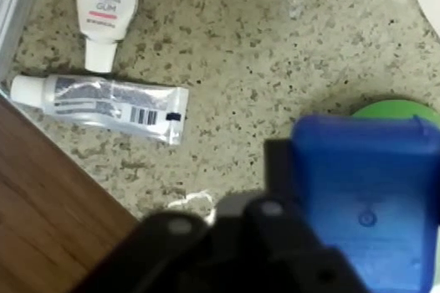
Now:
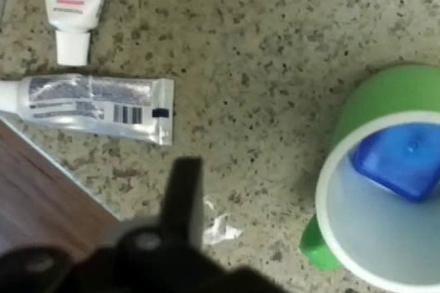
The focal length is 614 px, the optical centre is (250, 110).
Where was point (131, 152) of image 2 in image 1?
[141, 147]
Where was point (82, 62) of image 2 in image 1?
[108, 69]
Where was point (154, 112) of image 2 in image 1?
[168, 116]
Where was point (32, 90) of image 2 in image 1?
[58, 89]
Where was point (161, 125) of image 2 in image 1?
[172, 127]
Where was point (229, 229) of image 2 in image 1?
hidden
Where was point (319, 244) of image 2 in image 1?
hidden
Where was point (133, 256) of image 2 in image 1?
on the gripper
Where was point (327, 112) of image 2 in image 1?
hidden
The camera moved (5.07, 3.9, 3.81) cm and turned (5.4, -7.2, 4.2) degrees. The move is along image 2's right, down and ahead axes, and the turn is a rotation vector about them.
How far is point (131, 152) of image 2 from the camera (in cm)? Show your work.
Match in image 1: (141, 147)
Lens distortion: small
Corrected for the turn = (141, 147) rotated by (-5.4, 7.2, -4.2) degrees = (224, 210)
Parallax in x = 224 - 131 = 93 px
Pixels from centre = 224 - 250 = -26 px
Depth = (focal length × move right - pixels from centre × move ahead) / parallax = (614 × 5.07 - (-26) × 3.81) / 93 = (3112.98 - (-99.06)) / 93 = 3212.04 / 93 = 34.5 cm
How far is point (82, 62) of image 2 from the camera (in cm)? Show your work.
Match in image 1: (108, 69)
Lens distortion: small
Corrected for the turn = (108, 69) rotated by (-5.4, 7.2, -4.2) degrees = (187, 135)
Parallax in x = 187 - 82 = 105 px
Pixels from centre = 187 - 250 = -63 px
Depth = (focal length × move right - pixels from centre × move ahead) / parallax = (614 × 5.07 - (-63) × 3.81) / 105 = (3112.98 - (-240.03)) / 105 = 3353.01 / 105 = 31.9 cm
